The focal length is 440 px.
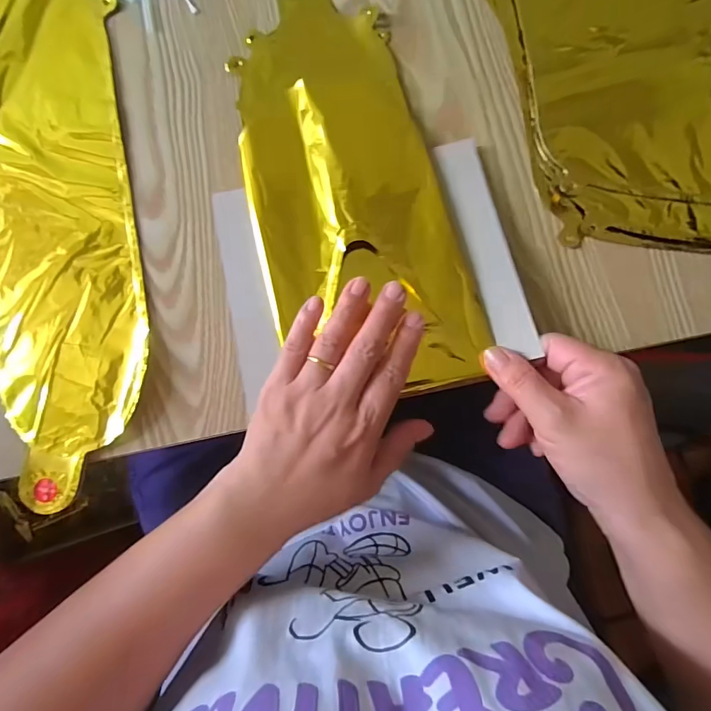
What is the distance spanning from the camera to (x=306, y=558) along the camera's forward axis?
33.3cm

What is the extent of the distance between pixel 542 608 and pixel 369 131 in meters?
0.317

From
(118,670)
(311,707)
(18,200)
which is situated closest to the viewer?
(311,707)

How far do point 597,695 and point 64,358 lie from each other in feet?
1.129

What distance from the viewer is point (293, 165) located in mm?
307

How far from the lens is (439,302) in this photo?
29.5 cm

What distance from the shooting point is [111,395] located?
29.2 centimetres

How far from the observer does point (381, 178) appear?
307mm

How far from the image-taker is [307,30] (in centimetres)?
32.9

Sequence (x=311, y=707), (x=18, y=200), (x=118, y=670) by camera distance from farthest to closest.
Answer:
(x=18, y=200), (x=118, y=670), (x=311, y=707)

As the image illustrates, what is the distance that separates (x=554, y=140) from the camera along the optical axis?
32.6 centimetres

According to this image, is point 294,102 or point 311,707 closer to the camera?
point 311,707

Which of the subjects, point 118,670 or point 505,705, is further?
point 118,670

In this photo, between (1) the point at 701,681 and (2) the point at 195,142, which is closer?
(1) the point at 701,681

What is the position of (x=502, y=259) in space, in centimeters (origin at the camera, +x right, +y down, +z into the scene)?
(9.7, -6.5, 30.1)

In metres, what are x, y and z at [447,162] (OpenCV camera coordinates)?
(0.065, -0.139, 0.317)

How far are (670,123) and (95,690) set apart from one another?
1.698ft

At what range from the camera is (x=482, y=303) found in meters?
0.297

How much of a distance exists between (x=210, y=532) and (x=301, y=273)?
169mm

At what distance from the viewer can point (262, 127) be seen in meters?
0.313

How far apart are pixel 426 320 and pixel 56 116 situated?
0.314 meters

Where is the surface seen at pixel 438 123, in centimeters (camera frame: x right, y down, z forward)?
(6.1, -17.3, 32.7)

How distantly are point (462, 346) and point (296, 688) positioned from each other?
0.660ft
